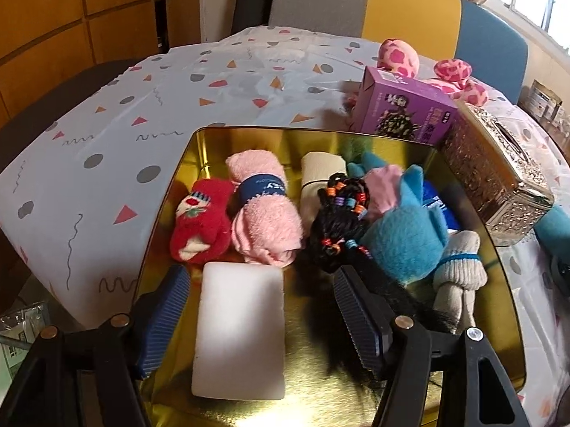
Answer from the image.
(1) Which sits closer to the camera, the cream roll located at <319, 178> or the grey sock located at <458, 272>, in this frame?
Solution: the grey sock
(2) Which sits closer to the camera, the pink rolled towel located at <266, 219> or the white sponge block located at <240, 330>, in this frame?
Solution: the white sponge block
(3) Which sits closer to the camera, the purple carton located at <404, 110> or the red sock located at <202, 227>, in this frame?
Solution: the red sock
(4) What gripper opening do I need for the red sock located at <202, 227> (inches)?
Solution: approximately 1.7 in
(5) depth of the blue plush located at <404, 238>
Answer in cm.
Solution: approximately 16.3 cm
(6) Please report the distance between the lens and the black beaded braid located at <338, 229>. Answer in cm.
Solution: approximately 17.8 cm
